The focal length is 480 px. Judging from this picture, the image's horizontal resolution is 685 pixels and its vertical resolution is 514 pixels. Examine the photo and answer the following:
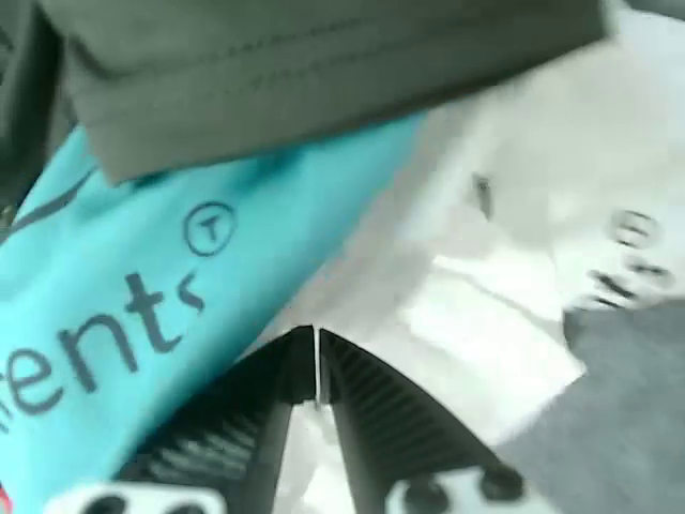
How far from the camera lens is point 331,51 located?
9.3 centimetres

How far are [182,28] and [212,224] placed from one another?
0.04m

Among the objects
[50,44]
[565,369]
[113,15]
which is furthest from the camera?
[565,369]

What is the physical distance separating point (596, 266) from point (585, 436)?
72 millimetres

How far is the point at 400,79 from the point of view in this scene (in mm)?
97

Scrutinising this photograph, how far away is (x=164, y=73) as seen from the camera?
0.09 metres

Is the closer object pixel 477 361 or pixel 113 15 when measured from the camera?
pixel 113 15

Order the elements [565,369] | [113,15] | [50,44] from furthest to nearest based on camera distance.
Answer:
[565,369] → [50,44] → [113,15]

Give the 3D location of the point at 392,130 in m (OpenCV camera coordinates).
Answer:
(0.011, -0.027, 0.102)

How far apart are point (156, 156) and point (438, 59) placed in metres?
0.06

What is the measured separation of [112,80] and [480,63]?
0.239ft

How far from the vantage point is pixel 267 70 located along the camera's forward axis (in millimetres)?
91

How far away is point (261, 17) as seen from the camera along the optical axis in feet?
0.29

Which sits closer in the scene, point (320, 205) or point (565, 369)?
point (320, 205)

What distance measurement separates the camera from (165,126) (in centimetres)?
9.1

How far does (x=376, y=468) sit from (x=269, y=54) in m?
0.08

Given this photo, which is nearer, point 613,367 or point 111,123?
point 111,123

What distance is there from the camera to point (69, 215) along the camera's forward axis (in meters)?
0.11

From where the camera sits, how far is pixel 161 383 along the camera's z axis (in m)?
0.10

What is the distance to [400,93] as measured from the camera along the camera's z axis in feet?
0.32

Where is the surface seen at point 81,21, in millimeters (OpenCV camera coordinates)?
(-47, -43, 89)

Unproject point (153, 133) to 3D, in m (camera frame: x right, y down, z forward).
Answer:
(-0.035, -0.024, 0.091)

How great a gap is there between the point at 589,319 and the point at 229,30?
6.35 inches
